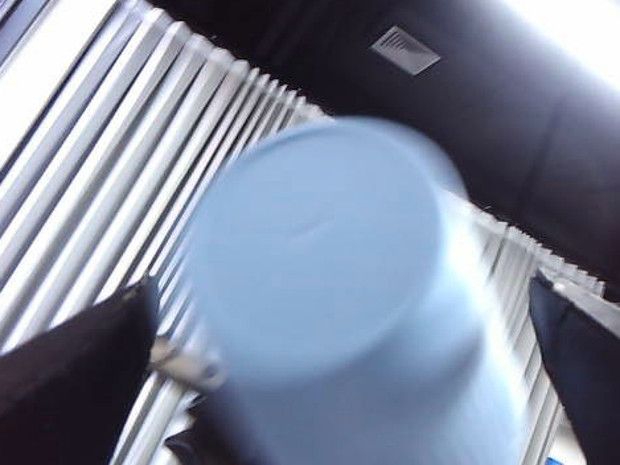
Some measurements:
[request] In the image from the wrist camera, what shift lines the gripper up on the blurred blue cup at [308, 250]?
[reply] Left: 0.7 centimeters; up: 1.5 centimeters.
